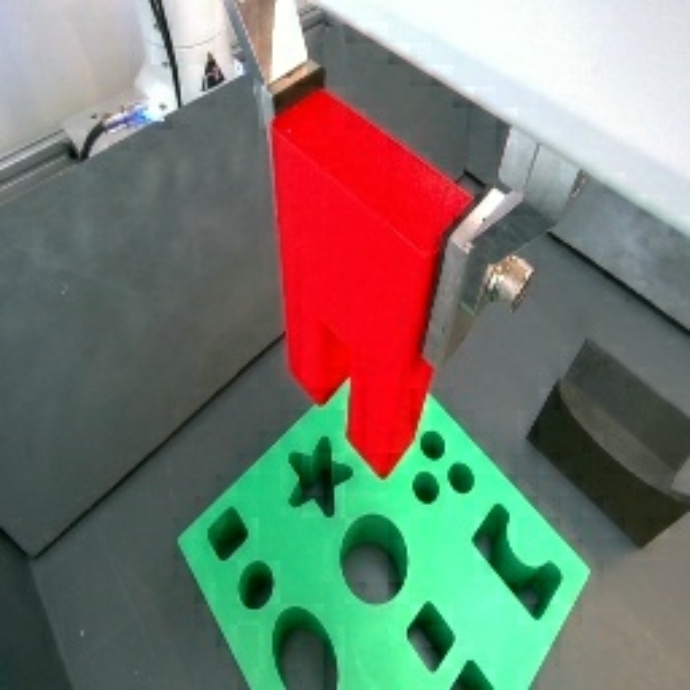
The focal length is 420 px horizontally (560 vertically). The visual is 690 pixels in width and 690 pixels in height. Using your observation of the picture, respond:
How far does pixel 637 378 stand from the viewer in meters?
0.425

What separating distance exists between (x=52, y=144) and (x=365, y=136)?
0.675m

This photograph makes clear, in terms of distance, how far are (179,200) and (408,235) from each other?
32.4cm

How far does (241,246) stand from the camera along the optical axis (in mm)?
450

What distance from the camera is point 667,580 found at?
0.366m

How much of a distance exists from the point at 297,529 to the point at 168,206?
9.48 inches

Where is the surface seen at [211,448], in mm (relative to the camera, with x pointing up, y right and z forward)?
(-77, -127, 427)

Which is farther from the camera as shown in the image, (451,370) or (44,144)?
(44,144)

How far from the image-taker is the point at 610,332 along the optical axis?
499 millimetres

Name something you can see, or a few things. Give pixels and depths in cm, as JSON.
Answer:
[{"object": "green board", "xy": [314, 553], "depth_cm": 32.8}]

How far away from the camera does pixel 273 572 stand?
0.322 meters

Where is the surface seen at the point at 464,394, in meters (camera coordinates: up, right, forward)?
(-0.038, 0.139, 0.457)

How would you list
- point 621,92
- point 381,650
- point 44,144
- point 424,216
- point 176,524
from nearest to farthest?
1. point 621,92
2. point 424,216
3. point 381,650
4. point 176,524
5. point 44,144

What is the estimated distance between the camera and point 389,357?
144mm

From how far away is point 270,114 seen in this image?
0.460ft

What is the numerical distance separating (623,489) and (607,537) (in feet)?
0.139

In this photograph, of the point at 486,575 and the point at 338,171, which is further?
the point at 486,575

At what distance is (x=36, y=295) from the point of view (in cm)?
32.1
